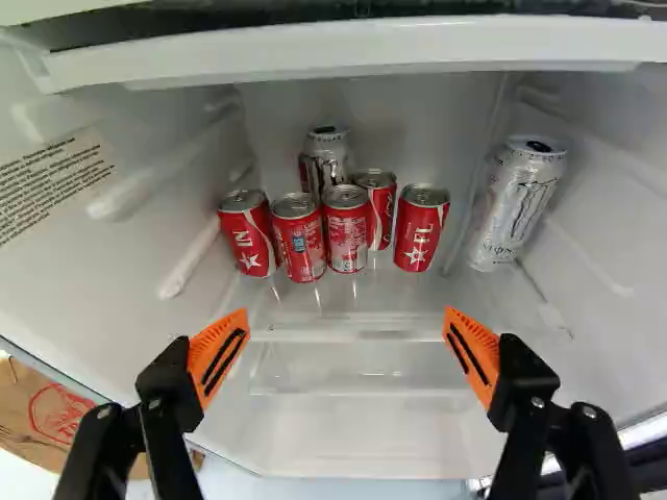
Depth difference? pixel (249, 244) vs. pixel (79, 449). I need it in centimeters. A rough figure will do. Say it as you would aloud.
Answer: Twenty-one centimetres
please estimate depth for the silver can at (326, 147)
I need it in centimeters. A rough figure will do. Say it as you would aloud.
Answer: Twenty-nine centimetres
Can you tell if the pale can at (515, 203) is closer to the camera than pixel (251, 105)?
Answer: Yes
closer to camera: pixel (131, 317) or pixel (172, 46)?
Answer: Pixel (172, 46)
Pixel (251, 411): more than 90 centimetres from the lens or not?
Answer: No
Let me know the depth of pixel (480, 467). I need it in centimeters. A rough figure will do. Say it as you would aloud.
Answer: Forty-five centimetres
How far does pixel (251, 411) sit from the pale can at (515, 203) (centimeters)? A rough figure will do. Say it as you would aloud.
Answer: Forty-seven centimetres
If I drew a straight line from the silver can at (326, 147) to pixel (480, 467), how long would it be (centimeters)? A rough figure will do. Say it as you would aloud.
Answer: Sixty centimetres
